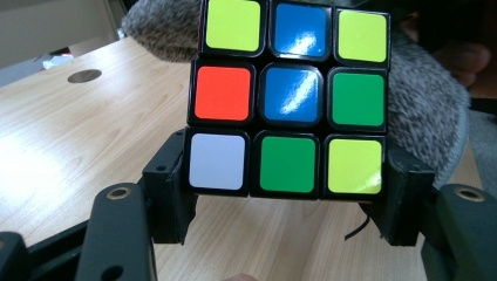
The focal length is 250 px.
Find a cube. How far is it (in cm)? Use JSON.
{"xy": [290, 97], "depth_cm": 8.0}
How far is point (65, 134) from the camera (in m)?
0.282
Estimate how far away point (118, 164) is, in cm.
24.4
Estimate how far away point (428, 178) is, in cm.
7.1
